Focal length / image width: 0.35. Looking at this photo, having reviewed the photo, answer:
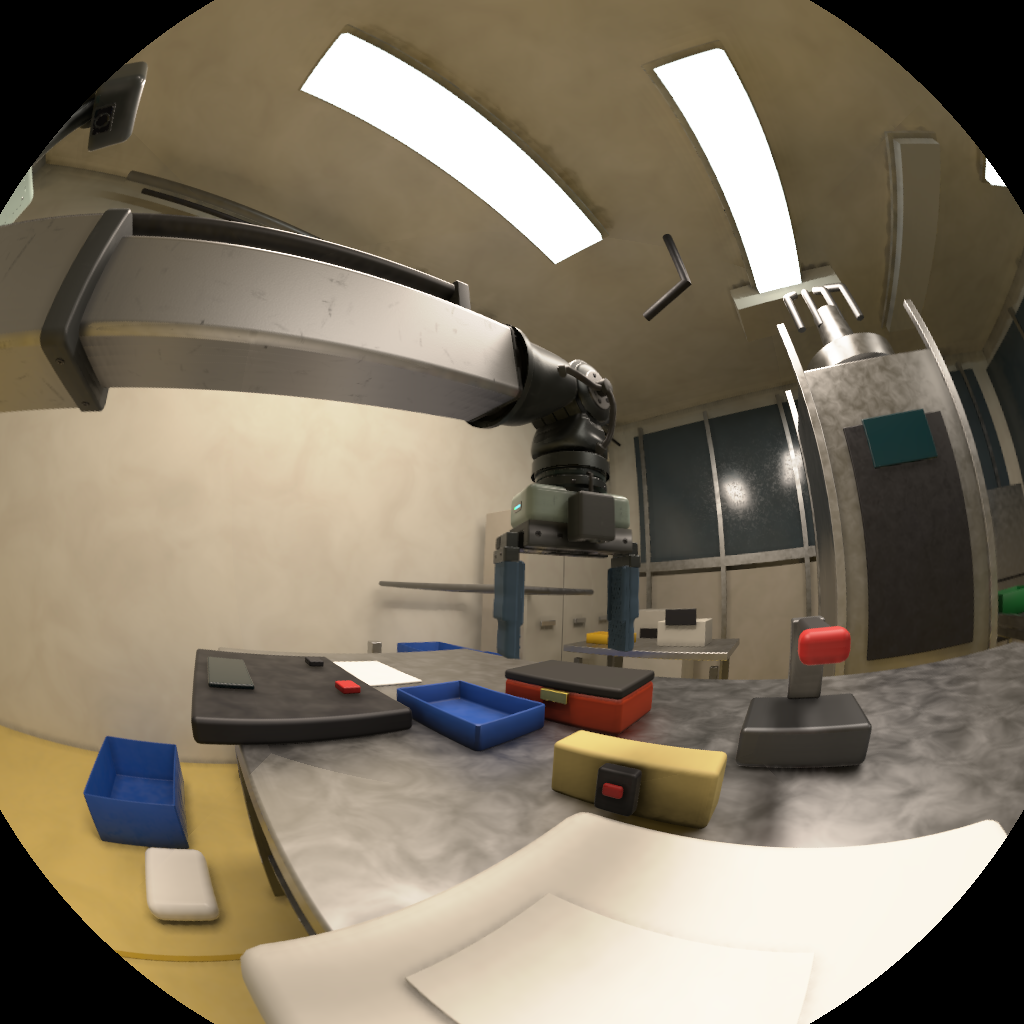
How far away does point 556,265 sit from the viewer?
6.823ft

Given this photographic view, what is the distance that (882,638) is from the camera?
2.505 ft

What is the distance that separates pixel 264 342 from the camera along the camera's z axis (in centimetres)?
11.9

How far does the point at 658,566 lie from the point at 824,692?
3408mm

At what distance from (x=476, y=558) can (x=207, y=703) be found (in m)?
2.289

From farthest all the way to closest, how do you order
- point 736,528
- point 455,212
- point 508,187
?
point 736,528 > point 455,212 > point 508,187

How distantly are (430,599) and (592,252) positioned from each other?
2567 mm

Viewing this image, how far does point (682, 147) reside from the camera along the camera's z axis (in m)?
1.029

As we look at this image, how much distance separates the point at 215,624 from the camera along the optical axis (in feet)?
4.003

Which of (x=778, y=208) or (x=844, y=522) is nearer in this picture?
(x=844, y=522)

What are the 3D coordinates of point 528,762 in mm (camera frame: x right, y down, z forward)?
(19, 295, 348)

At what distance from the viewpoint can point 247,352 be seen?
120 mm

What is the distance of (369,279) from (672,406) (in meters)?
4.324

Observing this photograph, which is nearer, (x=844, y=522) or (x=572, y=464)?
(x=572, y=464)

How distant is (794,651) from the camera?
1.121 ft

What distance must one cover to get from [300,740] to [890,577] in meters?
1.761

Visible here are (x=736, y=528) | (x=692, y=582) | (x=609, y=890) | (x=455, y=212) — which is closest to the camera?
(x=609, y=890)

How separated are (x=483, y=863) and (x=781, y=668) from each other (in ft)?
12.281

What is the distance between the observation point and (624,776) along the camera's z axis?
0.218 meters

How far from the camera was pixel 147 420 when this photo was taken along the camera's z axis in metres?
1.027

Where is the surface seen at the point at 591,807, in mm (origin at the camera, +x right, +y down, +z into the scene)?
(73, 271, 243)

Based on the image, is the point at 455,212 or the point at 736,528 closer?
the point at 455,212

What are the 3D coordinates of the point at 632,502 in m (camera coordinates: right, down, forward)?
(1.448, -0.114, 4.126)
